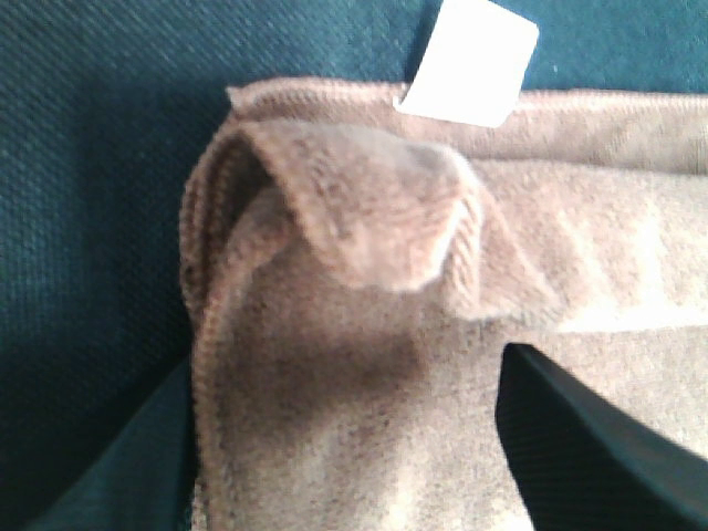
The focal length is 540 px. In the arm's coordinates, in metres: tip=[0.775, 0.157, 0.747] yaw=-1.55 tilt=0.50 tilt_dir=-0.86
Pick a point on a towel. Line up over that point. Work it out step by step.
Towel: pixel (399, 320)
Where the gripper would land: (336, 373)
Offset right in the picture: about 0.017 m
Offset up in the picture: about 0.011 m
Picture right, in the arm's axes = (cos(yaw), sin(yaw)) = (cos(-1.55), sin(-1.55)) = (0.021, -1.000)
Picture up, in the arm's axes = (-sin(yaw), cos(yaw)) = (1.000, 0.021)
Move = offset right * picture right + offset up * picture up = 0.017 * (0.021, -1.000) + 0.011 * (1.000, 0.021) = (0.011, -0.017) m
Target = tip + move = (0.775, 0.157) + (0.011, -0.017) = (0.786, 0.140) m
Length of the move = sqrt(0.011^2 + (-0.017)^2) = 0.02025 m
Lined up already (within 0.02 m)? 0.02025 >= 0.02, so no
